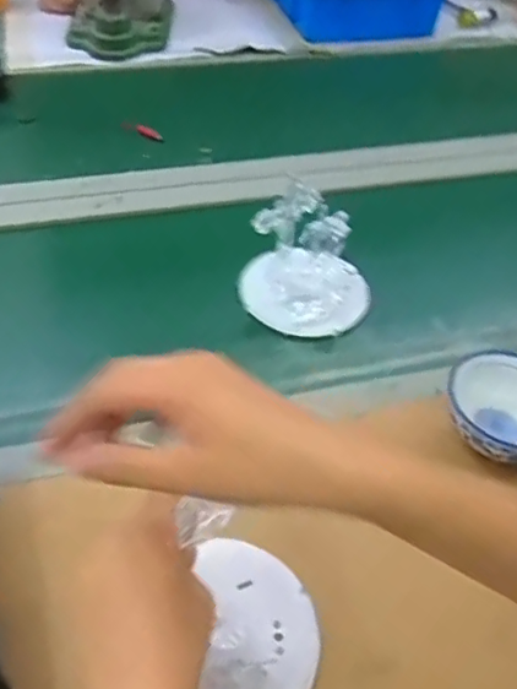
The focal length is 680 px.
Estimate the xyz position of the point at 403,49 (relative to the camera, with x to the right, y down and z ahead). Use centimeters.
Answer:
(25.3, -51.3, 116.4)

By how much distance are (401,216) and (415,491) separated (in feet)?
2.48

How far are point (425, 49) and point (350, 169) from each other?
428 millimetres

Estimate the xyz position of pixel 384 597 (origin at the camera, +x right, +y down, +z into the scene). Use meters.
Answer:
(0.084, 0.169, 0.474)

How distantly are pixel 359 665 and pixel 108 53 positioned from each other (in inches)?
38.87

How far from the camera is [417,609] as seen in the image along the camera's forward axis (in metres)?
0.47

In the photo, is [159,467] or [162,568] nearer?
[159,467]

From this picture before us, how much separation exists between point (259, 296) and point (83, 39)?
26.33 inches

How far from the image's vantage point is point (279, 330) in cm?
67.6

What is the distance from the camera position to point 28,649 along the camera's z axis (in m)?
0.46

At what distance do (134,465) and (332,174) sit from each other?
693 millimetres

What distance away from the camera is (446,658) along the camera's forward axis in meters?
0.46

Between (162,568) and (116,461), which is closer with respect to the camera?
(116,461)

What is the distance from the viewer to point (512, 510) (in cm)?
30.3

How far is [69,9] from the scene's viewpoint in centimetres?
119.0

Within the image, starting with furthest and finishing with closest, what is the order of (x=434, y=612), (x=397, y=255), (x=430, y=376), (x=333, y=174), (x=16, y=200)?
1. (x=397, y=255)
2. (x=333, y=174)
3. (x=16, y=200)
4. (x=430, y=376)
5. (x=434, y=612)

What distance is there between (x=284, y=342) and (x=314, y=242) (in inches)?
4.46

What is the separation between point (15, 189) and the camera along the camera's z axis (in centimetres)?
80.3

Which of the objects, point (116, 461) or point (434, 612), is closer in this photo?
point (116, 461)

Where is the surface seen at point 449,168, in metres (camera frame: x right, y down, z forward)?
(0.269, -0.249, 0.956)

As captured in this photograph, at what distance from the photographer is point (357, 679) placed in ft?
1.47

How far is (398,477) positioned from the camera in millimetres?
297

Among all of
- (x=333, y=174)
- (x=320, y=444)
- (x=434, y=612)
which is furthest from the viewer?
(x=333, y=174)
